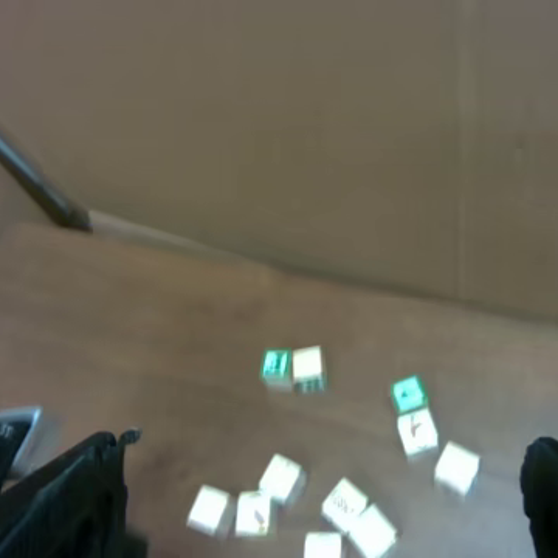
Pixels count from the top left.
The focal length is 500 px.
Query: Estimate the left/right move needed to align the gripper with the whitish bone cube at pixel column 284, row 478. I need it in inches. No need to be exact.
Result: 2 inches to the left
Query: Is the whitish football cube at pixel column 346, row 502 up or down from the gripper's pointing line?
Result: down
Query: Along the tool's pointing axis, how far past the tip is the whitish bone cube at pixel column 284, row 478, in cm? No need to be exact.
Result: roughly 27 centimeters
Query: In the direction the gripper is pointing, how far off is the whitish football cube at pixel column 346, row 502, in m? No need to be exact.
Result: roughly 0.24 meters
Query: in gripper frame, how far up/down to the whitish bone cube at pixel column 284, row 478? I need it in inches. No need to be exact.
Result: 11 inches down
